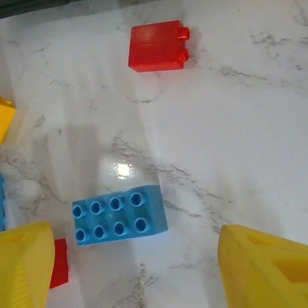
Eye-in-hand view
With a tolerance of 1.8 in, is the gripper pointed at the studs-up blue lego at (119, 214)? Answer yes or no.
No
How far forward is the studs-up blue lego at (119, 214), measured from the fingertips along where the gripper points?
~10 cm
